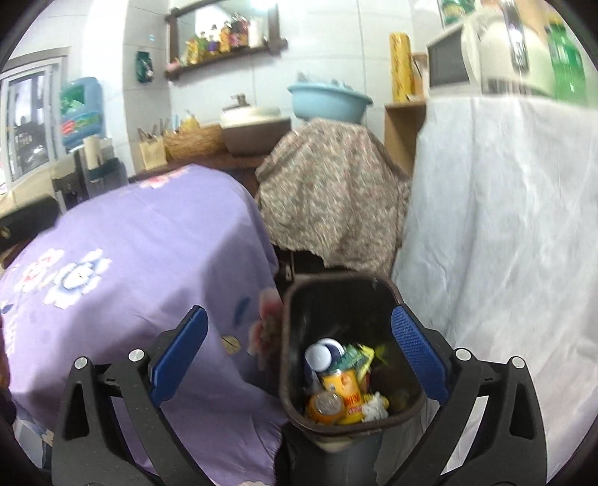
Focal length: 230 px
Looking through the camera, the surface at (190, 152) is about 85 centimeters away.
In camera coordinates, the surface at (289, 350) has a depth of 33 centimeters.
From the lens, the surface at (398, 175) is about 82 centimeters away.
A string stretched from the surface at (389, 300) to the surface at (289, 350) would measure 21 centimeters.
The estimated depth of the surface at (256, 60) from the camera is 94 centimeters.
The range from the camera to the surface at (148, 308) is 17 centimeters.
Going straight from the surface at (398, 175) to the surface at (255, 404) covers 87 centimeters.
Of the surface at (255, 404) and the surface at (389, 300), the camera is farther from the surface at (389, 300).
